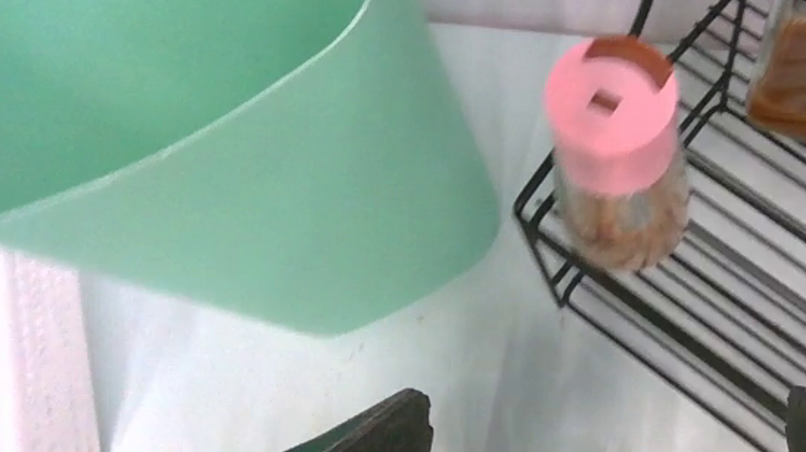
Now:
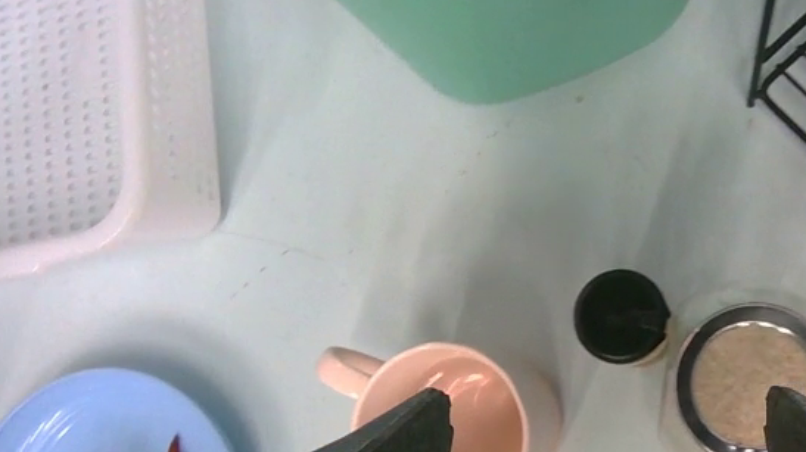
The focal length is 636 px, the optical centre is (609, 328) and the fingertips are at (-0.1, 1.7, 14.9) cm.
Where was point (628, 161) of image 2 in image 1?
[466, 366]
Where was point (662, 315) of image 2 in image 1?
out of view
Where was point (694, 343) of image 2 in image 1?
out of view
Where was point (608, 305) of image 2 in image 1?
out of view
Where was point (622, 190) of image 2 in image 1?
[464, 393]
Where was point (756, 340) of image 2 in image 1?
out of view
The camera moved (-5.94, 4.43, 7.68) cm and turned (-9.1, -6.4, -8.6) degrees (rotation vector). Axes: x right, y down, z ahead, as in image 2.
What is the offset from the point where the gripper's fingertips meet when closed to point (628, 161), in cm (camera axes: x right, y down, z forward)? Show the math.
Same point in image 1: (466, 366)
Lens distortion: small
Without the rotation = (466, 366) rotated by (9.1, 6.4, 8.6) degrees = (542, 249)
Disparity in y = 249 − 161 = 88 px
Pixels from centre = 249 − 328 = -79 px
Depth = (focal length × move down − pixels from centre × move ahead) ÷ disparity = (636 × 4.43 − (-79) × 7.68) ÷ 88 = (2817.48 − (-606.72)) ÷ 88 = 3424.2 ÷ 88 = 38.9 cm
Right of the camera = (x − centre x) × depth ÷ focal length = (628 − 609) × 38.9 ÷ 636 = 1.2 cm
Down from the camera = (y − centre y) × depth ÷ focal length = (161 − 328) × 38.9 ÷ 636 = -10.2 cm
From the fingertips = (right, down, depth) − fingertips = (1.2, -10.2, 38.9) − (-0.1, 1.7, 14.9) = (1.3, -11.9, 24.0) cm
Between the fingers? no
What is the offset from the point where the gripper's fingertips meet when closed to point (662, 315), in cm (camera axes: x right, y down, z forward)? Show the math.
Same point in image 1: out of view, so can't triangulate
Depth by eye ≈ 26.8 cm
Right of the camera = (x − centre x) × depth ÷ focal length = (662 − 609) × 26.8 ÷ 636 = 2.2 cm
Down from the camera = (y − centre y) × depth ÷ focal length = (315 − 328) × 26.8 ÷ 636 = -0.5 cm
From the fingertips = (right, down, depth) − fingertips = (2.2, -0.5, 26.8) − (-0.1, 1.7, 14.9) = (2.3, -2.2, 11.9) cm
Between the fingers? no
